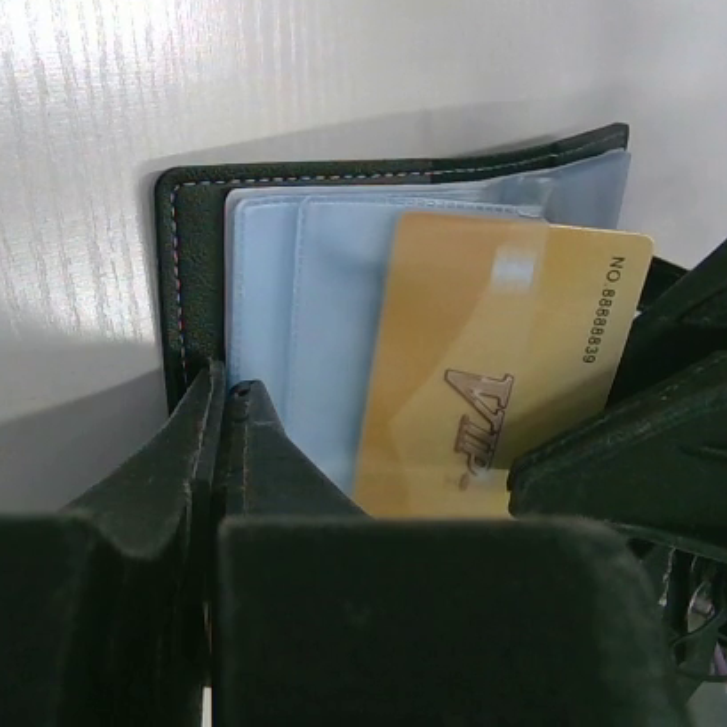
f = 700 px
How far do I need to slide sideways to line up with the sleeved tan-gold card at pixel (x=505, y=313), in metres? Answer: 0.055 to the right
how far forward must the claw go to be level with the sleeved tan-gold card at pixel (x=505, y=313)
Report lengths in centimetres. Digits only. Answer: 0.9
